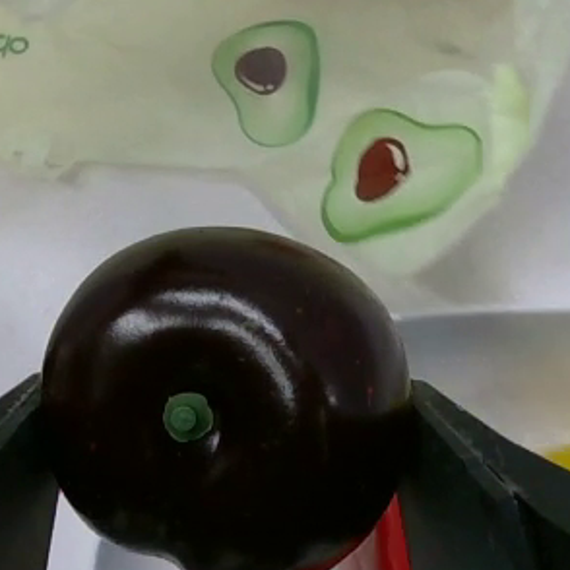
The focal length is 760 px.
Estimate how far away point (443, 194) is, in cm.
21.6
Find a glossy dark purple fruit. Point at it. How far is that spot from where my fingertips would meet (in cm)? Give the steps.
Where the fingertips would meet: pixel (225, 402), depth ≈ 14.9 cm
Glossy dark purple fruit: pixel (227, 415), depth ≈ 11.3 cm
Ahead = object depth − fingertip depth = 11.3 − 14.9 = -3.6 cm
Right of the fingertips ≈ 0.0 cm
Down from the fingertips ≈ -0.3 cm
Total distance = √(ahead² + right² + down²) = √((-3.6)² + 0.0² + (-0.3)²) = 3.6 cm
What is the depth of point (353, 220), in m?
0.24
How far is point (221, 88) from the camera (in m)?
0.31
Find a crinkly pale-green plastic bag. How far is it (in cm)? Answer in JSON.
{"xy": [206, 64], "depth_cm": 31.4}
